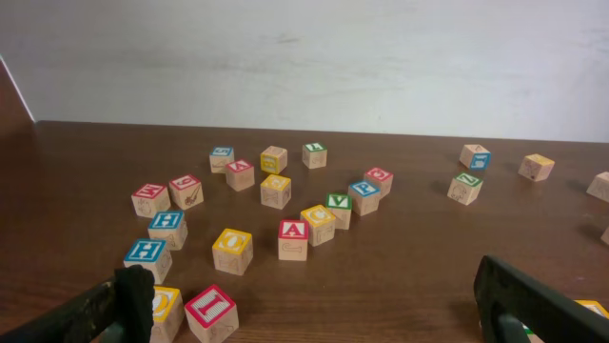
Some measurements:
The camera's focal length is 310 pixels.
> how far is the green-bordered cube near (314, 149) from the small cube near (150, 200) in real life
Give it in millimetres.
Roughly 242 mm
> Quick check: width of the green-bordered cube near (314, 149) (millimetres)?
Roughly 38 mm
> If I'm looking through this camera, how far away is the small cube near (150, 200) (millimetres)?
Roughly 360 mm
